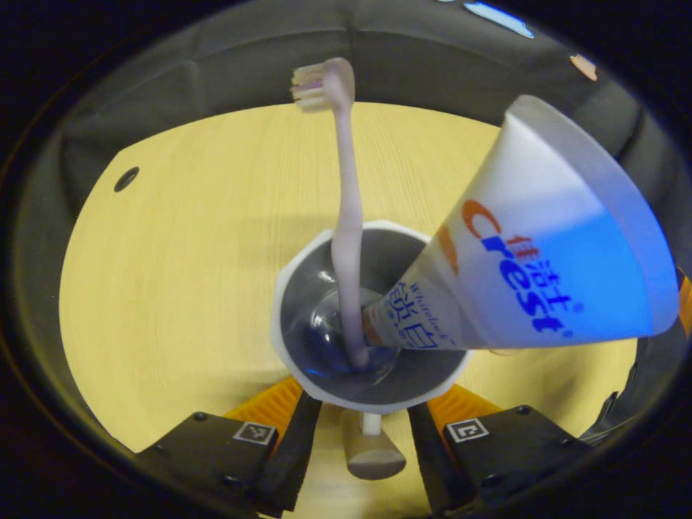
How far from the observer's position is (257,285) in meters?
0.18

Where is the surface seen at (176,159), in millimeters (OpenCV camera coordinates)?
(-255, -171, 244)

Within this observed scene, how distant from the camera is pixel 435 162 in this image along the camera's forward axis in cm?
26.5

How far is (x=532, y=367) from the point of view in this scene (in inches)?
6.57

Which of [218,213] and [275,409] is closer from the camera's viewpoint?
[275,409]

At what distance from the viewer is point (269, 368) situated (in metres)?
0.16

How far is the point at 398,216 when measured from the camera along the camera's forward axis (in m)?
0.22

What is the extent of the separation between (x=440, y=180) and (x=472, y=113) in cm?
35.8

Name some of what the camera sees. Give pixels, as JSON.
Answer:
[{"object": "cup", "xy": [370, 317]}]

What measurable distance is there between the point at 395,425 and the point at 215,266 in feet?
0.73

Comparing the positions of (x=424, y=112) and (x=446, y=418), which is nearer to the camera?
(x=446, y=418)

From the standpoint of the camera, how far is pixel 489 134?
1.085ft

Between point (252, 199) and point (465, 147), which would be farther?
point (465, 147)

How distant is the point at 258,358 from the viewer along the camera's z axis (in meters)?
0.16

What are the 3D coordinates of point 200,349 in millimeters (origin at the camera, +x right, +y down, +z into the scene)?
(-126, 87, 155)

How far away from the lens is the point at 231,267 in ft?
0.61

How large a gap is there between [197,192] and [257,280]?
0.15 m

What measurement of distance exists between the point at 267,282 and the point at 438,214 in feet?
0.61
